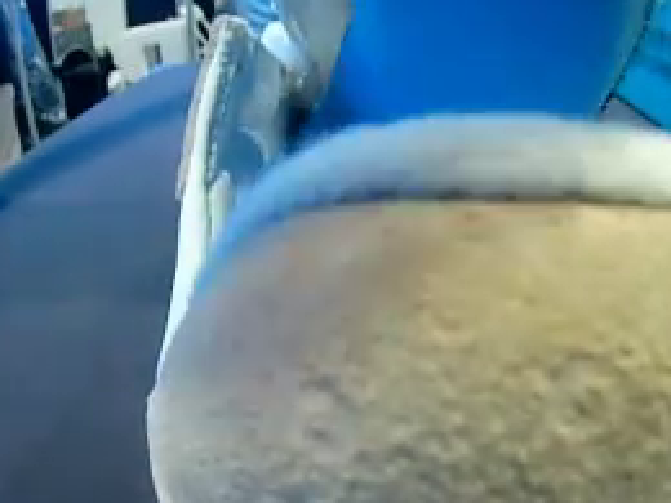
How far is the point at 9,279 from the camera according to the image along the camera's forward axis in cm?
28.1

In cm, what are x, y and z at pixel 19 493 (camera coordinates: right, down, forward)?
(-11.3, 7.5, 14.9)

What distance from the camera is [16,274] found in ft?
0.930

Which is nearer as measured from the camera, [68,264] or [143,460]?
[143,460]

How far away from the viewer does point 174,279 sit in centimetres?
25.4

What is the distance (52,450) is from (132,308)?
83 millimetres

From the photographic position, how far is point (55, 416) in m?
0.180

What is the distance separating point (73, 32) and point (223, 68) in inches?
151.71

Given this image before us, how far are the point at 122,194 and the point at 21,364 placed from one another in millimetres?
176

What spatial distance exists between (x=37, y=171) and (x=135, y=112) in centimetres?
16.6

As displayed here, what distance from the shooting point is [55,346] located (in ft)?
0.715

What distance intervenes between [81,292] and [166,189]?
12.1 centimetres

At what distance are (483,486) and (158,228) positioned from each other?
29.2cm

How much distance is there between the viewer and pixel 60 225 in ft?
1.092

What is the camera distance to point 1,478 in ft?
0.509

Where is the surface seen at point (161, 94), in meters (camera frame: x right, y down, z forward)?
(-0.231, -0.205, 0.663)

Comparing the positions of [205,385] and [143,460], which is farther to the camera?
[143,460]

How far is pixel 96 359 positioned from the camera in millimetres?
207

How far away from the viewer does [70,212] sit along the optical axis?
0.351 meters

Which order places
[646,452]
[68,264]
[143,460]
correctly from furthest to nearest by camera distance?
[68,264] → [143,460] → [646,452]

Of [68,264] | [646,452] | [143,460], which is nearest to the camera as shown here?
[646,452]

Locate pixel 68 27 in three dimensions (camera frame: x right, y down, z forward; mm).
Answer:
(-1842, -1512, 3105)

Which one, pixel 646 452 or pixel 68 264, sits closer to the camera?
pixel 646 452
